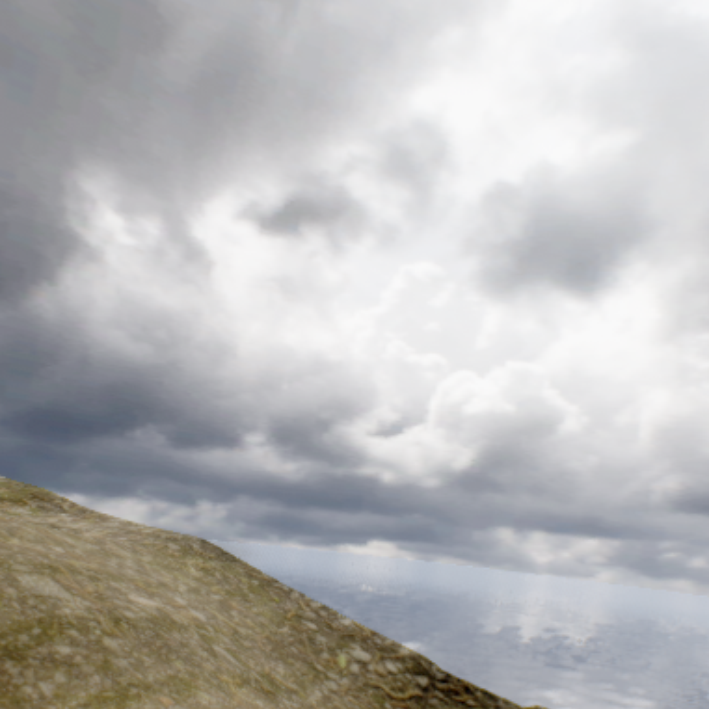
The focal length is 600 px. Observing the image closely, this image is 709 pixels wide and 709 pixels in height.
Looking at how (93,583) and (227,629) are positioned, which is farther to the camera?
(227,629)

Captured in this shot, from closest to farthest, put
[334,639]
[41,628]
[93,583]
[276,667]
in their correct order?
[41,628] → [93,583] → [276,667] → [334,639]

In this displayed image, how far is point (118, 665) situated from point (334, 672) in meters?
14.5

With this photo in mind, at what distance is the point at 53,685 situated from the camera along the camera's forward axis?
505 inches

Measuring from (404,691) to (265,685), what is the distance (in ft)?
32.0

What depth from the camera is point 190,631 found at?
20.9m

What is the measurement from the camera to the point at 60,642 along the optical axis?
1454 cm

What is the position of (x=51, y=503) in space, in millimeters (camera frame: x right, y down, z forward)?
(-21716, 10795, 38745)

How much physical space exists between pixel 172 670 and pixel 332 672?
12261mm

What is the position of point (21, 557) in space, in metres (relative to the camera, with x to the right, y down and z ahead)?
(-11.44, 7.02, 18.23)

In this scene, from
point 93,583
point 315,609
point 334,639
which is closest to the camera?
point 93,583

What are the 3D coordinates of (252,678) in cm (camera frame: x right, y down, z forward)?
(-386, 1222, 2048)

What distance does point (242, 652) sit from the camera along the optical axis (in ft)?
74.3

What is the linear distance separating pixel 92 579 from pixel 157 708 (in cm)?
773

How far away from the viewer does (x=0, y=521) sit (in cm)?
2185

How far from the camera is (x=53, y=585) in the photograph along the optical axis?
57.2 ft

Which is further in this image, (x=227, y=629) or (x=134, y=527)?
(x=134, y=527)

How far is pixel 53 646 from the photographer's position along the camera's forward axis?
14208 mm

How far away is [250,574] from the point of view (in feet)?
110

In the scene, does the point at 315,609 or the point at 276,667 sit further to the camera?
the point at 315,609

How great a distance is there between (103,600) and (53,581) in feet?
6.13

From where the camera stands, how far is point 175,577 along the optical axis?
2755 centimetres

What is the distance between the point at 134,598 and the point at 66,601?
404cm
